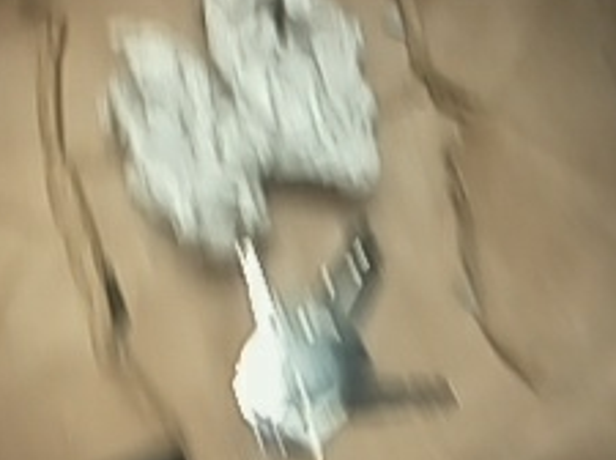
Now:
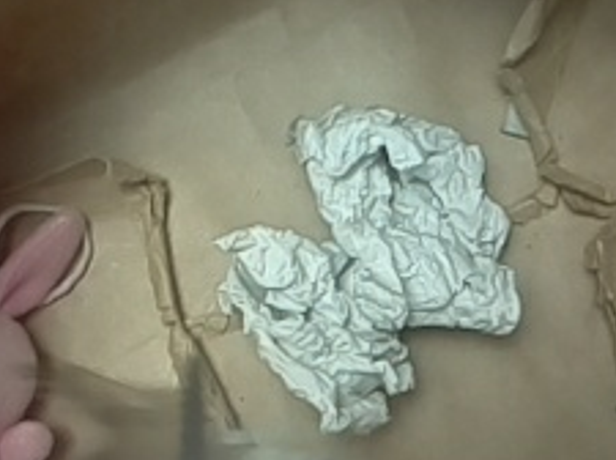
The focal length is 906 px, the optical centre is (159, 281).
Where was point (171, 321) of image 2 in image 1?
[50, 150]
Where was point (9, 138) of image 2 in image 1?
out of view
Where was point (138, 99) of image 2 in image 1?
out of view
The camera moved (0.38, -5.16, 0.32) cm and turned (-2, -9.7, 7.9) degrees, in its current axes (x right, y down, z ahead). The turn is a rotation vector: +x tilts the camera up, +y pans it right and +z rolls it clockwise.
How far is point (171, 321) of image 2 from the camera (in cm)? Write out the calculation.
In image 1: (50, 150)
Lens distortion: small
Without the rotation = (50, 150) rotated by (2, 9.7, -7.9) degrees = (184, 124)
Shift in y = 124 - 321 = -197 px
Pixels from centre = 124 - 281 = -157 px
Depth = (focal length · move down - pixels from centre · move ahead) / shift = (906 · (-5.16) - (-157) · 0.32) / (-197) = (-4674.96 - (-50.24)) / (-197) = -4624.72 / (-197) = 23.5 cm
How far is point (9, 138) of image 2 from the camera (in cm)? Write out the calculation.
In image 1: out of view, so can't triangulate
Depth by eye ≈ 24.0 cm
